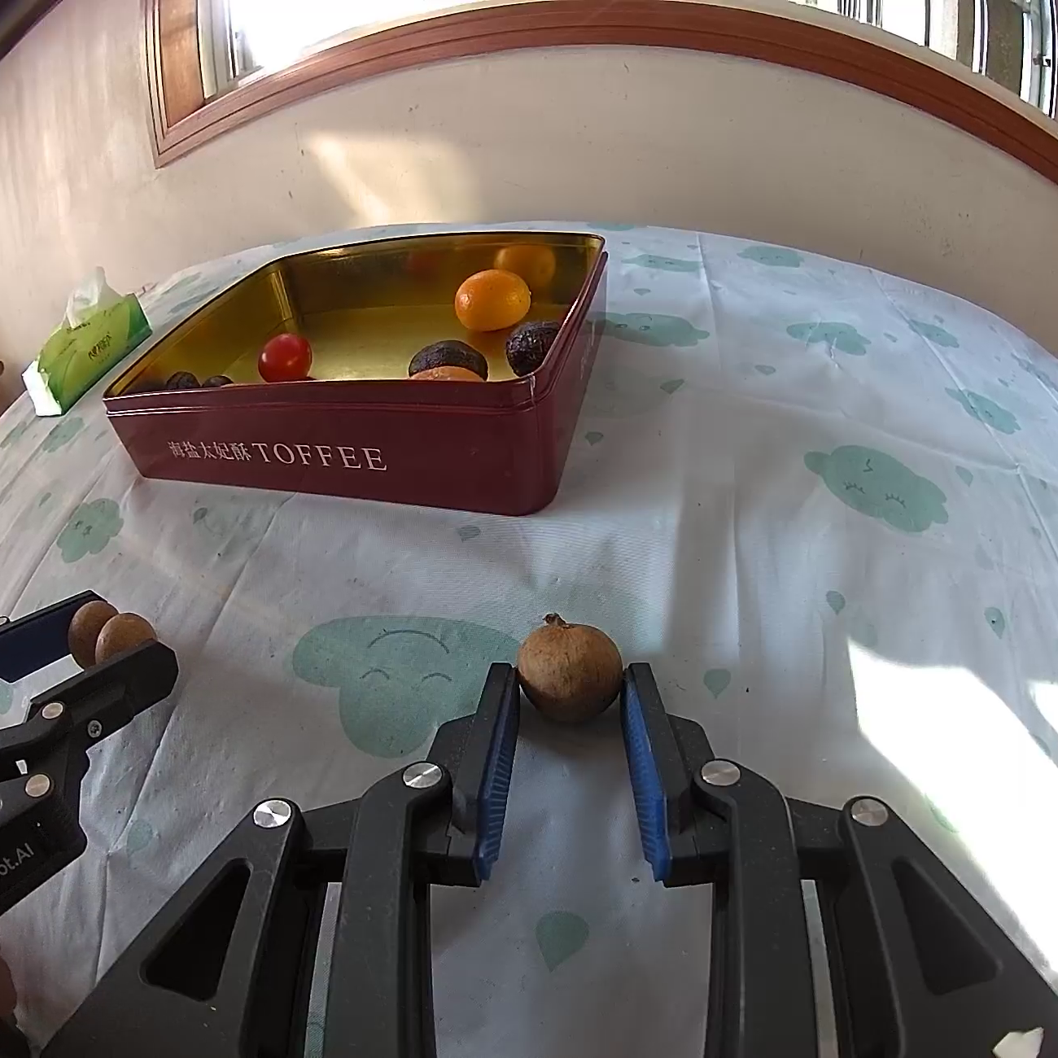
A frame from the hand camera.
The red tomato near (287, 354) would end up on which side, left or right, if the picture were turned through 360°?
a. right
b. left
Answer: b. left
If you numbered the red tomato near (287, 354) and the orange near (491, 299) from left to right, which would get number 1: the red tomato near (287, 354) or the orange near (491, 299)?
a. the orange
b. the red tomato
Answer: b. the red tomato
